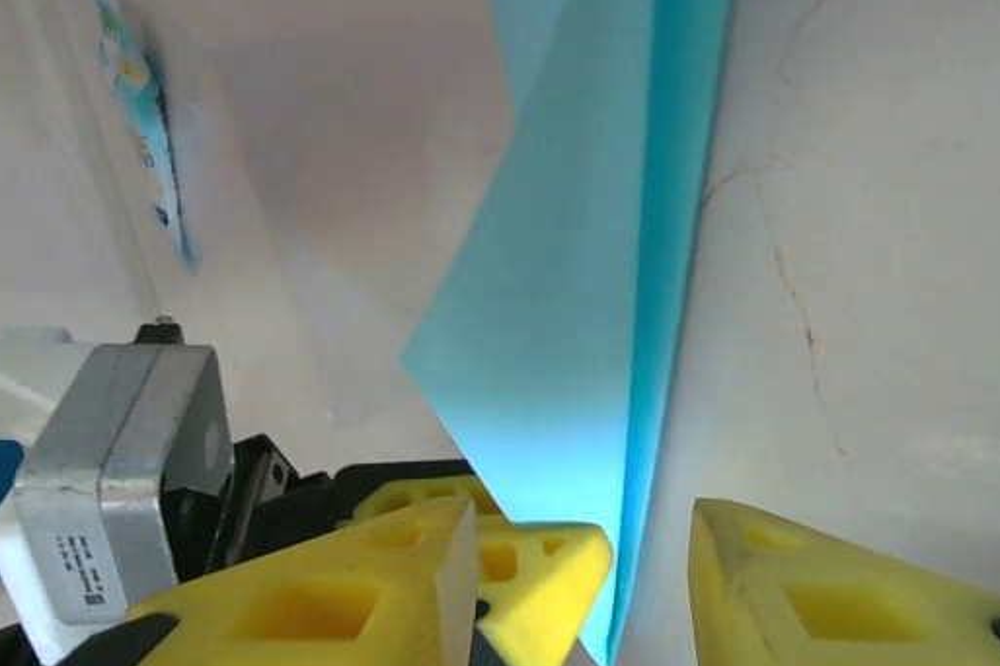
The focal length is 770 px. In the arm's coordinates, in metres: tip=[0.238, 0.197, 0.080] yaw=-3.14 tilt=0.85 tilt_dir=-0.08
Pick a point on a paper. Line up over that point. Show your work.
Paper: at (597, 242)
Where the gripper would land: (881, 346)
Error right in the picture ≈ -0.064 m
Error up in the picture ≈ 0.003 m
Picture right, in the arm's axes = (cos(yaw), sin(yaw)) = (cos(-3.14), sin(-3.14)) = (-1.000, -0.002)
Picture up, in the arm's axes = (-sin(yaw), cos(yaw)) = (0.002, -1.000)
Move = error right × picture right + error up × picture up = -0.064 × (-1.000, -0.002) + 0.003 × (0.002, -1.000) = (0.064, -0.003) m
Goal = tip + move = (0.238, 0.197) + (0.064, -0.003) = (0.302, 0.194) m
Distance to move = √(0.064² + (-0.003)²) = 0.064 m
Lined up to begin with (within 0.02 m)? 0.064 ≥ 0.02, so no
